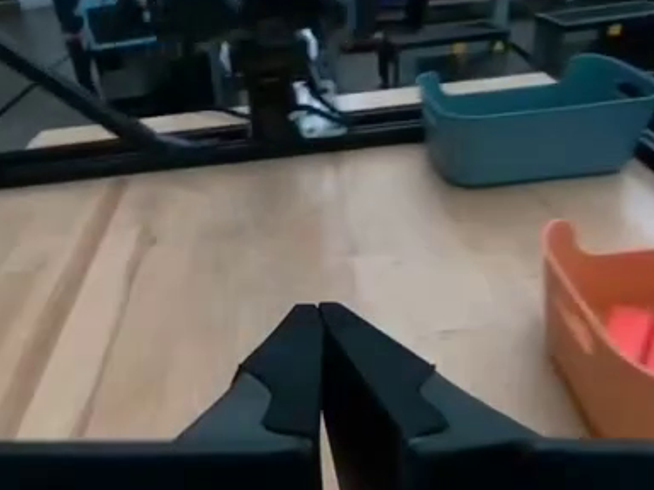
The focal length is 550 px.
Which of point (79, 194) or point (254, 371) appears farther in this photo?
point (79, 194)

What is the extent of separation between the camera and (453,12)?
12.309 feet

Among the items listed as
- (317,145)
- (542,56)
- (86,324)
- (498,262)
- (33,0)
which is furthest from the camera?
(33,0)

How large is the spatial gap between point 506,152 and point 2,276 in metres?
0.481

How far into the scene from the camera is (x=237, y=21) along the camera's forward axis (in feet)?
0.909

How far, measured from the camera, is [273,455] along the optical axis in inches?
1.35

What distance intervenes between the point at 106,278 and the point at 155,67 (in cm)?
245.0

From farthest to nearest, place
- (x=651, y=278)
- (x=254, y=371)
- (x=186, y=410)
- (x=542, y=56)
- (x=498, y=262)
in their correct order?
(x=542, y=56) → (x=498, y=262) → (x=651, y=278) → (x=186, y=410) → (x=254, y=371)

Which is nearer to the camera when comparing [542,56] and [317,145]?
[317,145]

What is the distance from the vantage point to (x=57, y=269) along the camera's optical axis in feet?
1.582

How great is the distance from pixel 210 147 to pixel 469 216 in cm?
30.4

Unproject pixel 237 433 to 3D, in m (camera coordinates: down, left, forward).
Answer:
(0.020, 0.010, 0.058)

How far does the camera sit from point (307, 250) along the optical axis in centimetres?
48.4

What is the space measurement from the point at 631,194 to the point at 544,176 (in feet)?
0.243

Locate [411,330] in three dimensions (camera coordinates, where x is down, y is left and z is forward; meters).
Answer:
(0.060, -0.058, 0.395)

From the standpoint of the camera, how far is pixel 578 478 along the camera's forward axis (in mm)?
37

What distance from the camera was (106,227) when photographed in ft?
1.771

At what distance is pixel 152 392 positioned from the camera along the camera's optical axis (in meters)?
0.360

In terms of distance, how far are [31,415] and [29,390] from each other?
24mm

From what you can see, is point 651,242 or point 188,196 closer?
point 651,242

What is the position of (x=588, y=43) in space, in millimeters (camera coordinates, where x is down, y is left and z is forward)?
(-816, -1046, 2301)

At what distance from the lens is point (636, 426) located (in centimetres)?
28.3

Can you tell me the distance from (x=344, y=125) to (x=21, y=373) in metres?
0.440
